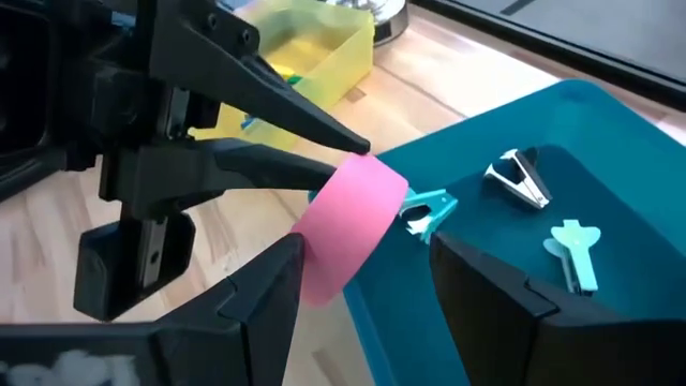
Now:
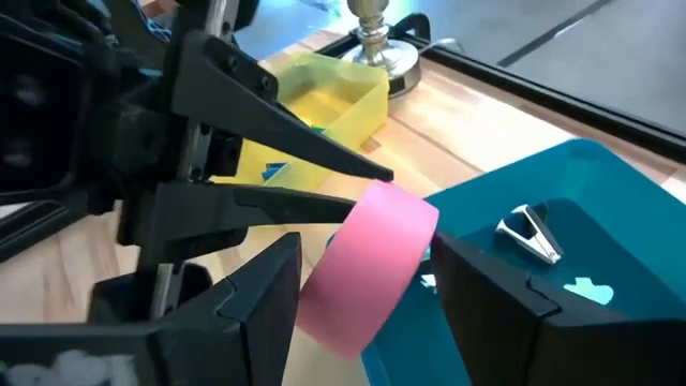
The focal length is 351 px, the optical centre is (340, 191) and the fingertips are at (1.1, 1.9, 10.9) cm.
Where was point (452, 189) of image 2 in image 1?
[436, 134]
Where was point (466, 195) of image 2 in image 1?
[452, 140]
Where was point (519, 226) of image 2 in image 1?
[508, 172]
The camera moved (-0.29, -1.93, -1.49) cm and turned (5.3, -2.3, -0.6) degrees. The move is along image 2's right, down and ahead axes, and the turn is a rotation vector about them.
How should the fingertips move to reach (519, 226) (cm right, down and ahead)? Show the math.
In image 1: (508, 172)
Lens distortion: small
With the camera's turn undone = (508, 172) rotated by (-5.3, 2.3, 0.6) degrees = (526, 206)
Parallax in y = 206 − 226 = -20 px
Pixels from centre = 206 − 191 = 15 px
Depth = (focal length × move down − pixels from centre × move ahead) / parallax = (351 × (-1.93) − 15 × (-1.49)) / (-20) = (-677.43 − (-22.35)) / (-20) = -655.08 / (-20) = 32.8 cm
Right of the camera ≈ 16.9 cm
Down from the camera ≈ 3.4 cm
Offset = (right, down, depth) − fingertips = (16.9, 3.4, 32.8) − (1.1, 1.9, 10.9) = (15.8, 1.5, 21.9) cm
Would closing now pinch that exact spot? no
